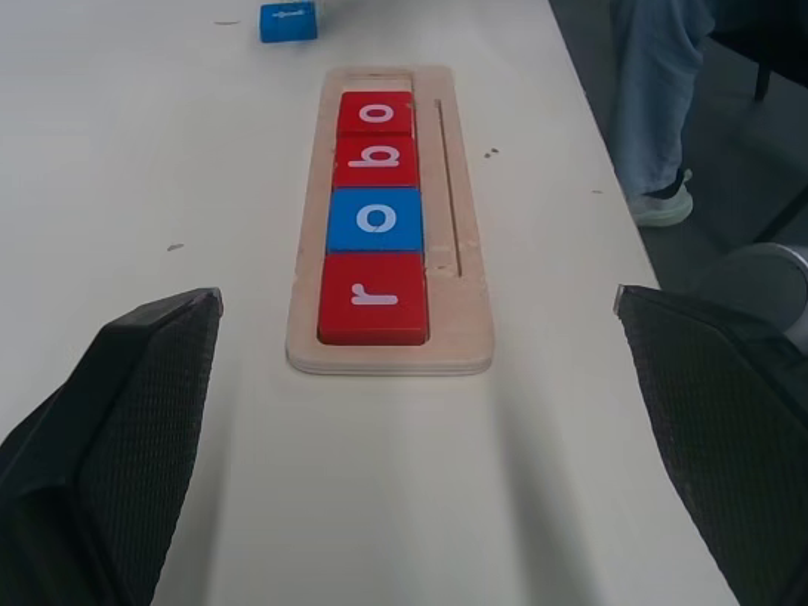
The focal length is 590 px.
(1) For my depth test, please say which of the pale wooden tray and the separate blue tile is the farther object.
Options: the separate blue tile | the pale wooden tray
Solution: the separate blue tile
(2) teleop here, will the separate blue tile fit between the pads at 4.8 cm open?
Options: No | Yes
Solution: Yes
